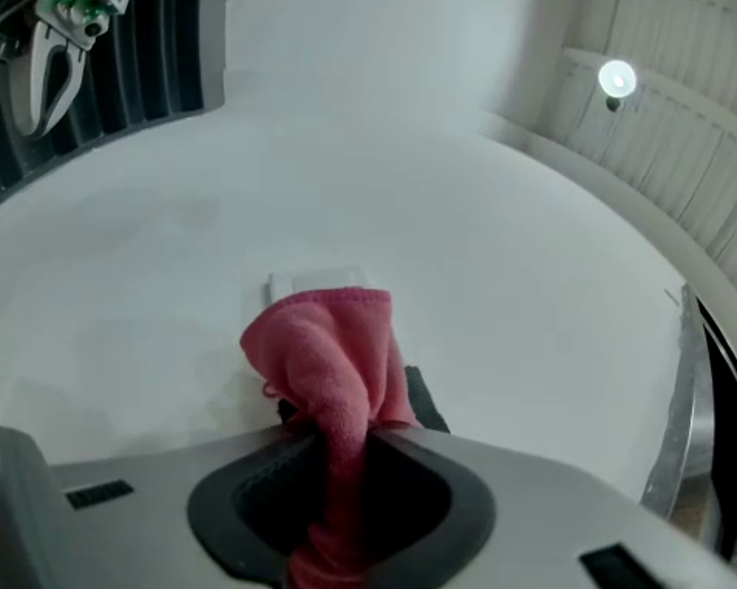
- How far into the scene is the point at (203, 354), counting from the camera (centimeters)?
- Around 12.6 cm.
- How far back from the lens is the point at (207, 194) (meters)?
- Around 0.273 m.
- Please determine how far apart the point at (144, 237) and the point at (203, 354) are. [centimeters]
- Around 19.0 cm.
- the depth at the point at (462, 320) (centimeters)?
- Around 18.9 cm.
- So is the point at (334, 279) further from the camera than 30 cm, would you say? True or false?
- False.
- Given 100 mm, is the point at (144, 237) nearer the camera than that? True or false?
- False.
